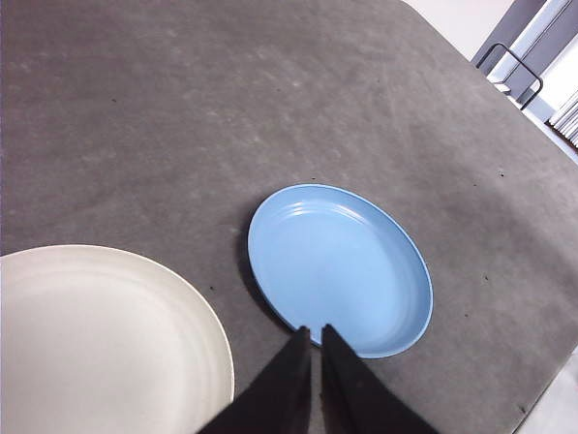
For the blue plate near (332,261) to get to the white plate near (117,360), it must be dragged across the image to the left.
Vertical direction in the photo, the white plate near (117,360) to the blue plate near (332,261): up.
